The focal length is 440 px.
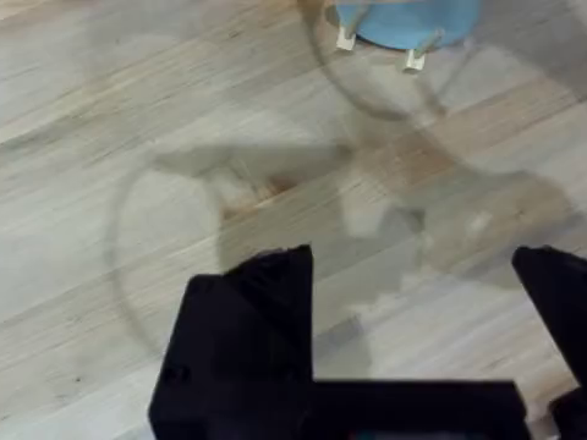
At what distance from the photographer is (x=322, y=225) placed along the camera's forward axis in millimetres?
423

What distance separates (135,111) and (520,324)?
0.43 meters

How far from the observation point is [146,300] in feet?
1.34

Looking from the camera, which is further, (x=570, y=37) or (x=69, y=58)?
(x=570, y=37)

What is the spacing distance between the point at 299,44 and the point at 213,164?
0.446 ft

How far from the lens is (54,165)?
1.299 feet

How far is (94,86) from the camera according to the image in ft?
1.30

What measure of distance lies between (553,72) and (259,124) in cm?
30.1

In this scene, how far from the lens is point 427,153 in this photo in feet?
1.41

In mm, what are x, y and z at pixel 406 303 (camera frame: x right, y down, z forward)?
(112, 83, 435)

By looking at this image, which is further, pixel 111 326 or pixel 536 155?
pixel 536 155

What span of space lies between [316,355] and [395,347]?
0.08 m

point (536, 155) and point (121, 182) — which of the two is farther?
point (536, 155)

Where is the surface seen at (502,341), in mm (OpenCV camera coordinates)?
(215, 125, 448)

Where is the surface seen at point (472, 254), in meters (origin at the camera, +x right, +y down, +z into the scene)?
(0.180, 0.035, 0.440)

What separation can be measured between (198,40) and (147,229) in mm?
175

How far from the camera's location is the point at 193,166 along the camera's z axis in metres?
0.41

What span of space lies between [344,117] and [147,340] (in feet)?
0.90

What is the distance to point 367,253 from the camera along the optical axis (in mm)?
429

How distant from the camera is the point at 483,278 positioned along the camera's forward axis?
44.2cm

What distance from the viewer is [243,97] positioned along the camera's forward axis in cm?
41.0
